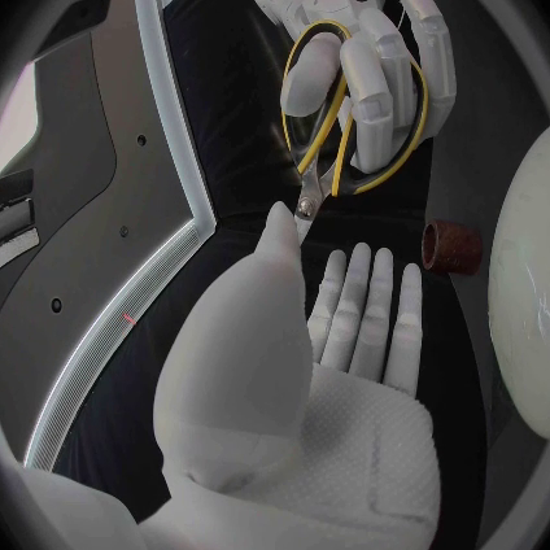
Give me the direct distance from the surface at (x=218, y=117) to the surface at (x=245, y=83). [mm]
About 333 millimetres, straight-line.
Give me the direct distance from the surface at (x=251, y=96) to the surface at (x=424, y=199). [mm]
About 1217 millimetres, straight-line.
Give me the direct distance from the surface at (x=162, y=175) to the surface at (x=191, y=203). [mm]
About 330 millimetres, straight-line.
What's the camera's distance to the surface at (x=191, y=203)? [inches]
Estimated at 57.1 inches.
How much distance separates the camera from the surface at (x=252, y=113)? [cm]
About 101.4 centimetres.
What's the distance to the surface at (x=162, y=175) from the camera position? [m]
The depth is 1.194 metres.
